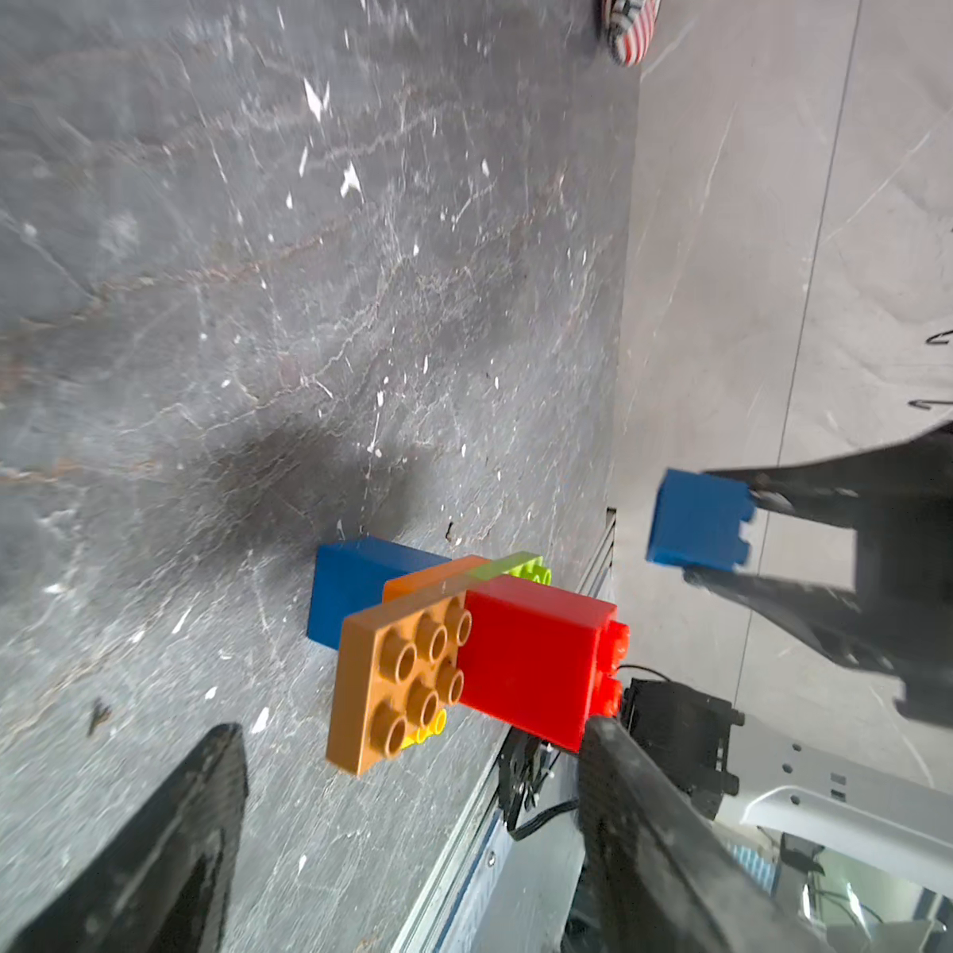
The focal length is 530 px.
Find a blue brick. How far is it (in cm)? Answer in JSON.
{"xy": [702, 514], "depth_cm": 19.8}
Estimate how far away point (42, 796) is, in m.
0.115
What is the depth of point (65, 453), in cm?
11.0
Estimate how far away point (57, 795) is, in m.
0.118
